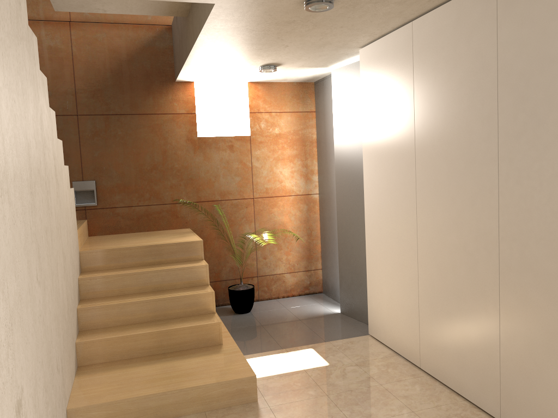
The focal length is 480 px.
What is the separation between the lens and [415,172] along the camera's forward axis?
11.2 feet

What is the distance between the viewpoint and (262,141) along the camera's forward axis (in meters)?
5.54

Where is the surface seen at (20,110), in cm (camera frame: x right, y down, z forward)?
(-117, -45, 219)

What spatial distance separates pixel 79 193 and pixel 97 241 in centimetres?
69

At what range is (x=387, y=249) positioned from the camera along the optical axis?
388cm

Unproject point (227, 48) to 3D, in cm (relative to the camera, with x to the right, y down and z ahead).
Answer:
(-41, -129, 387)

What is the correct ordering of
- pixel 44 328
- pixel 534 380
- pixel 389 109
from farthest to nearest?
1. pixel 389 109
2. pixel 534 380
3. pixel 44 328

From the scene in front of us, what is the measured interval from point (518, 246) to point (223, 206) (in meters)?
3.47

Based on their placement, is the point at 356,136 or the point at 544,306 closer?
the point at 544,306

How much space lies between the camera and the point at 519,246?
2.54 m

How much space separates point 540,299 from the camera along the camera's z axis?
244 cm

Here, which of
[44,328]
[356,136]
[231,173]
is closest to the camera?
[44,328]

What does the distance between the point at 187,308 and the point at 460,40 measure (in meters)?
2.77

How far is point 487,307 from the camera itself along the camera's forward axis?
2806 mm

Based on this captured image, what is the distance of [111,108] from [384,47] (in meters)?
2.89

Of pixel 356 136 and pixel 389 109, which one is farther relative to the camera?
pixel 356 136

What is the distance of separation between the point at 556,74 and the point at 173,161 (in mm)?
3871

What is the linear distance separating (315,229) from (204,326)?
2426 mm

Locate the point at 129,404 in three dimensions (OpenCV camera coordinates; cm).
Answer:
(-90, 119, 293)

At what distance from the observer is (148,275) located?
13.2 feet

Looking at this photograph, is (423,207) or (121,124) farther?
(121,124)

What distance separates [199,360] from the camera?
11.3ft

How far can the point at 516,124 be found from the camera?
2504 mm
